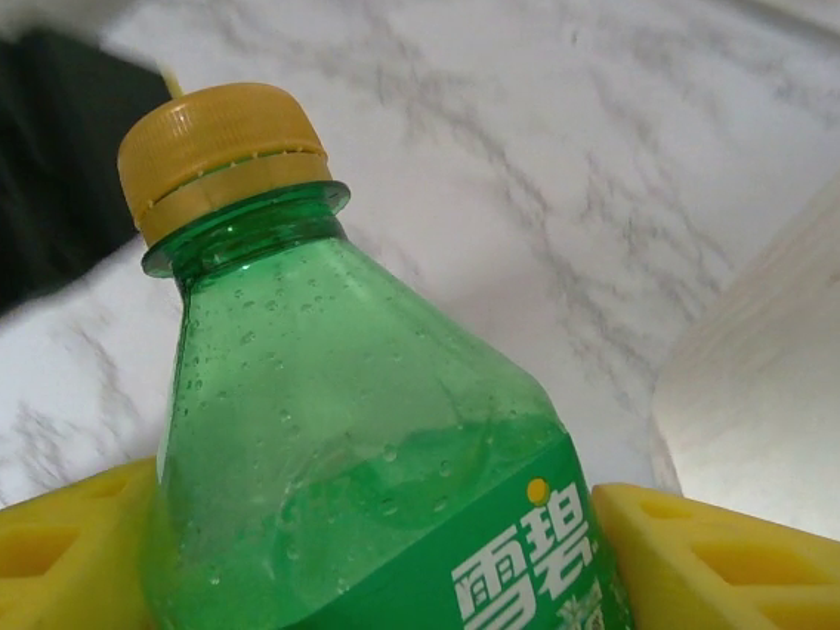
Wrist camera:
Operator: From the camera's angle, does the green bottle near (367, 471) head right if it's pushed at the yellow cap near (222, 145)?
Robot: No.
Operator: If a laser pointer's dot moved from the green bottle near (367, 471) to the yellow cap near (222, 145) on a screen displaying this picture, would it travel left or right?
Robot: Left.
